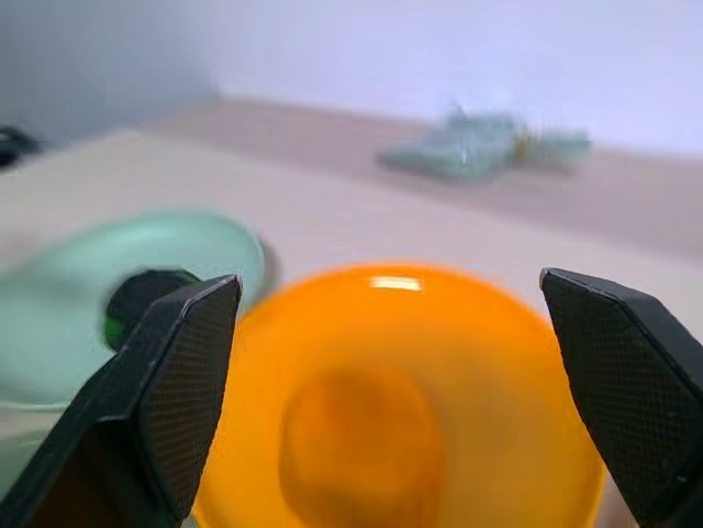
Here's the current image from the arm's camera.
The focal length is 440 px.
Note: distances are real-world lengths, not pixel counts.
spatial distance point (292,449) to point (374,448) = 4 centimetres
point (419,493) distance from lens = 19 centimetres
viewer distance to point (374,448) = 20 centimetres
